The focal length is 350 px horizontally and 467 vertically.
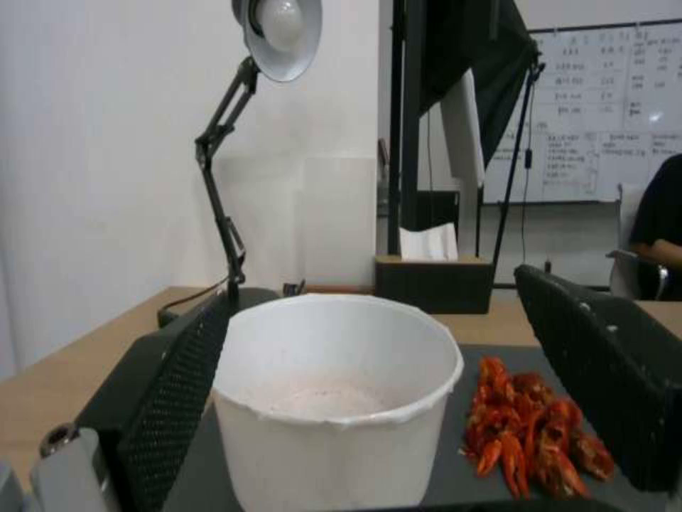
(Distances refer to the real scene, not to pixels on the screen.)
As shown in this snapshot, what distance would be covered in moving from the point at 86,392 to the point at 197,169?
1.464 feet

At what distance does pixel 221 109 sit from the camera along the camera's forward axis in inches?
24.10

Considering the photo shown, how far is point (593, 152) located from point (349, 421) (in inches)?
109.70

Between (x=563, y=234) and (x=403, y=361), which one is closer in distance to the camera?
(x=403, y=361)

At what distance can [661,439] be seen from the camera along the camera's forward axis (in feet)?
0.224

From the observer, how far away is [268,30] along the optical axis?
1.508ft

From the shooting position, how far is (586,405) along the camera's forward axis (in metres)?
0.088

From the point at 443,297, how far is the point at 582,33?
2347 mm

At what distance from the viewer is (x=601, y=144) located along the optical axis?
7.540 ft

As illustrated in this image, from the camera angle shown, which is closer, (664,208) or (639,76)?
(664,208)

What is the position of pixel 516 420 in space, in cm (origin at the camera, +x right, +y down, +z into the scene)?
(17.8, 11.9, 34.6)

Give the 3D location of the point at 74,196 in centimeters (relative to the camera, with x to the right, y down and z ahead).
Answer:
(-62.3, -11.7, 80.9)

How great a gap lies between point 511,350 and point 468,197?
2.217 metres

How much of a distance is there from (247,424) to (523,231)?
2914 millimetres

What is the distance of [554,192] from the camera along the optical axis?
2.406 meters

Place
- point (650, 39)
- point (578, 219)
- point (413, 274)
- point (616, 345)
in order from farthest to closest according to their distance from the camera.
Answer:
1. point (578, 219)
2. point (650, 39)
3. point (413, 274)
4. point (616, 345)

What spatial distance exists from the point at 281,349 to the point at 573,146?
103.40 inches

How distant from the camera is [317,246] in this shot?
0.742 metres

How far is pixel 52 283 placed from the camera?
0.848m

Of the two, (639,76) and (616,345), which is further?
(639,76)

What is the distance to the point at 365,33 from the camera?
28.02 inches

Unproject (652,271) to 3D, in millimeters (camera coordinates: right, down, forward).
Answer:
(1534, 31, 1676)

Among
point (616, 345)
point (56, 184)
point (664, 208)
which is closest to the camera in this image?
point (616, 345)
